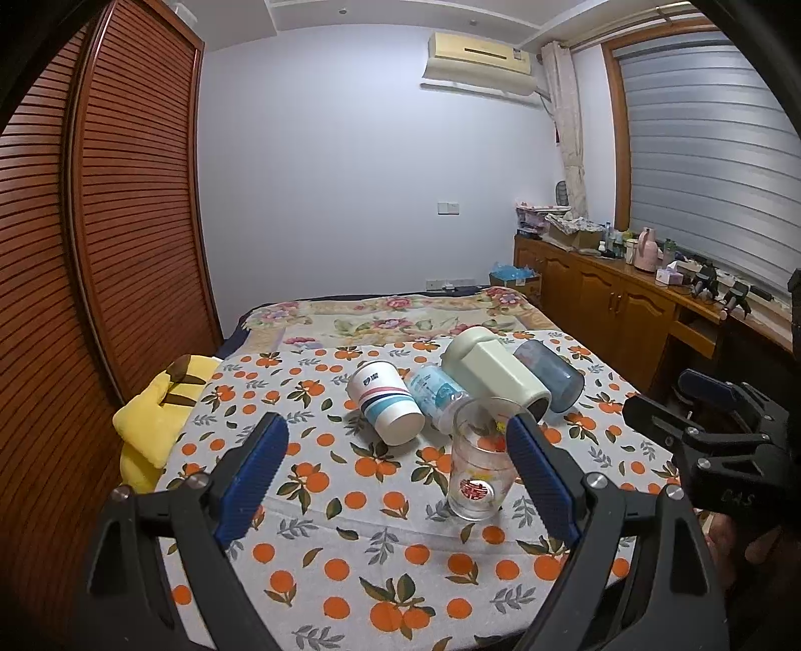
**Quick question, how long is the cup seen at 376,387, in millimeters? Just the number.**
102

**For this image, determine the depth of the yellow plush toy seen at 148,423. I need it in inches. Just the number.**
16.0

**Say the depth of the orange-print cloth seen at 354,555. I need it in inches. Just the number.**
8.2

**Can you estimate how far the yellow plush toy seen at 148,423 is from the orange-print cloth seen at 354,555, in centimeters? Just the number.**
46.5

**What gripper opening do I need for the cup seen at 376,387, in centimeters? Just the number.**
5.7

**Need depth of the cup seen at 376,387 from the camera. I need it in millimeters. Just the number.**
338

